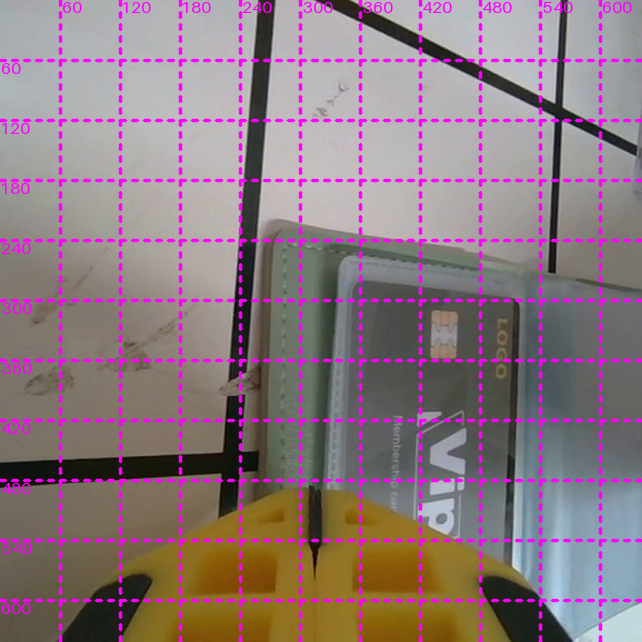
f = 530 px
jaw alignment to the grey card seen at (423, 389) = right by 24 millimetres, up by 7 millimetres
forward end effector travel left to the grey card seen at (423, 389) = 31 millimetres
